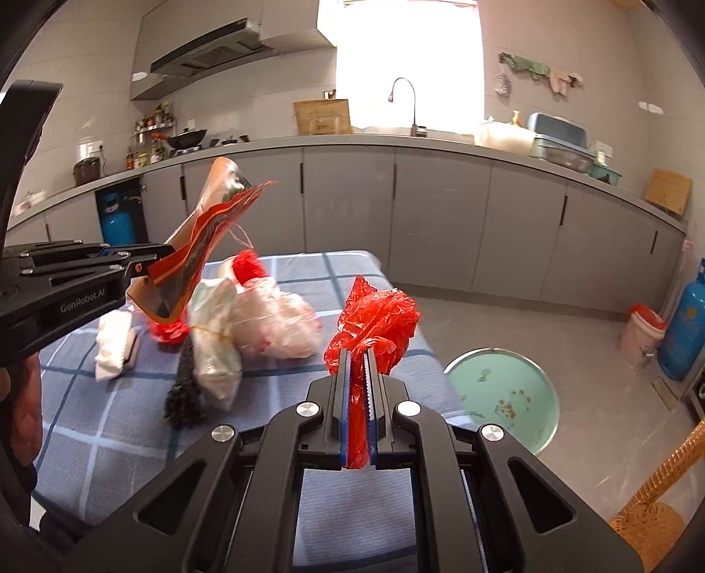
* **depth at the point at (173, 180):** 52.4 in
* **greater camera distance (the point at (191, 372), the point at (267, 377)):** The point at (267, 377)
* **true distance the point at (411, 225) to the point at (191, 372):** 44.2 in
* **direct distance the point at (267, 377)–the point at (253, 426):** 2.6 in
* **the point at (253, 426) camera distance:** 8.5 in
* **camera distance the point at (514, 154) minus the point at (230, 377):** 27.1 in
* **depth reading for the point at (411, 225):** 47.3 in
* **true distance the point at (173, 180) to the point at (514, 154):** 73.5 in
